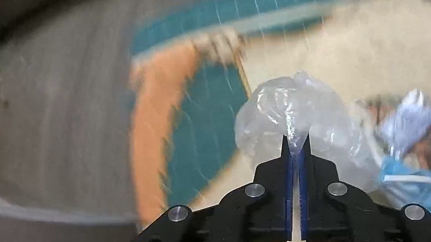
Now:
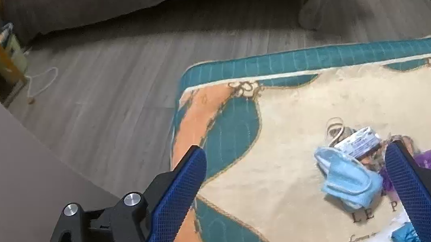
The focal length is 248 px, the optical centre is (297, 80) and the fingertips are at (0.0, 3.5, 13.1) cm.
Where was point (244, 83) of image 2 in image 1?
[218, 41]
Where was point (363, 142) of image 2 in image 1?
[417, 122]
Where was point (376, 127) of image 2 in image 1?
[427, 91]
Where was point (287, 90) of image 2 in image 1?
[287, 42]
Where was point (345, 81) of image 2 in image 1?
[373, 20]
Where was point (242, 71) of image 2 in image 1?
[212, 15]
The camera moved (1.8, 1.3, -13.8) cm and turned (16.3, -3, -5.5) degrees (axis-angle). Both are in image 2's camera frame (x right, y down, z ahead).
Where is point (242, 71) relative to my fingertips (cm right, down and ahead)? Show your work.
In image 1: (212, 15)
Lens distortion: too large to triangulate
Depth ≈ 37.8 cm
Right of the camera ≈ -8.6 cm
Down from the camera ≈ -1.4 cm
Offset = (right, down, depth) - fingertips = (-8.6, -1.4, 37.8) - (0.0, 3.5, 13.1) = (-8.6, -4.9, 24.7) cm
Would the fingertips close on that exact spot? no
